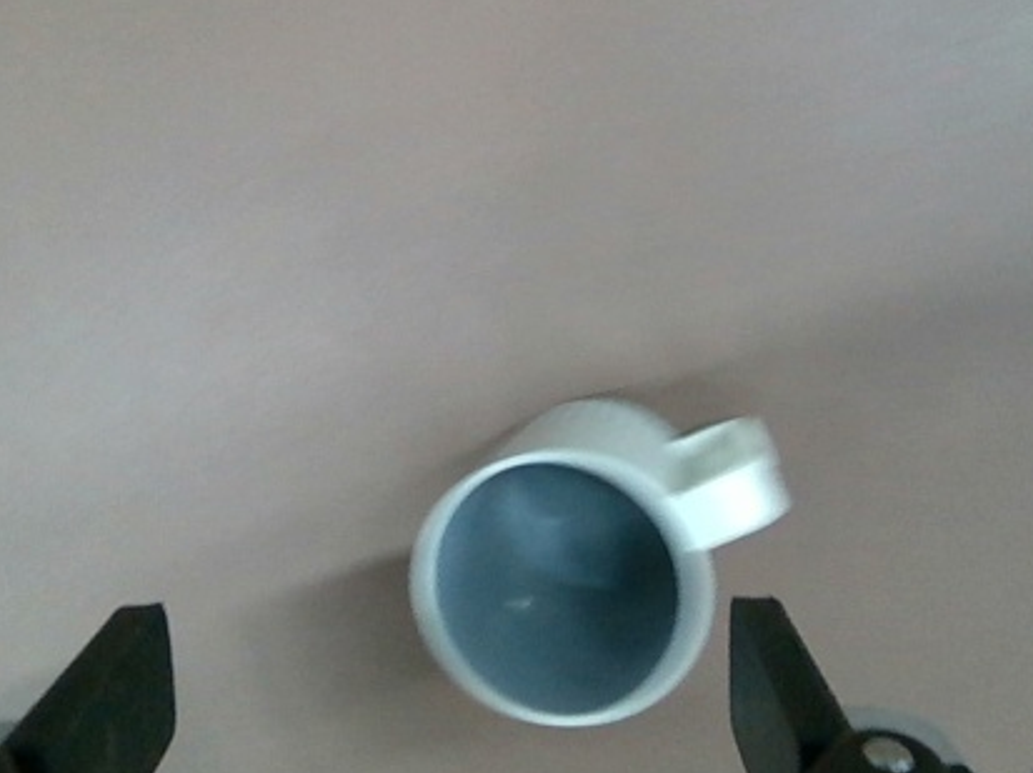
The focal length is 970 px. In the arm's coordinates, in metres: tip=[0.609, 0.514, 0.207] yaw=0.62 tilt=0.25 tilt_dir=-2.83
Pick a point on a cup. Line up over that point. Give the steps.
Cup: pixel (564, 579)
Where the gripper would land: (582, 442)
Gap right in the picture ~ -0.012 m
Gap up in the picture ~ -0.054 m
Picture right, in the arm's axes = (cos(yaw), sin(yaw)) = (cos(0.62), sin(0.62)) = (0.814, 0.581)
Picture up, in the arm's axes = (-sin(yaw), cos(yaw)) = (-0.581, 0.814)
Move = gap right * picture right + gap up * picture up = -0.012 * (0.814, 0.581) + (-0.054) * (-0.581, 0.814) = (0.022, -0.051) m
Target = tip + move = (0.609, 0.514) + (0.022, -0.051) = (0.631, 0.463) m
Distance to move = sqrt(0.022**2 + (-0.051)**2) = 0.056 m
Lined up before moving (within 0.02 m)? 0.056 >= 0.02, so no
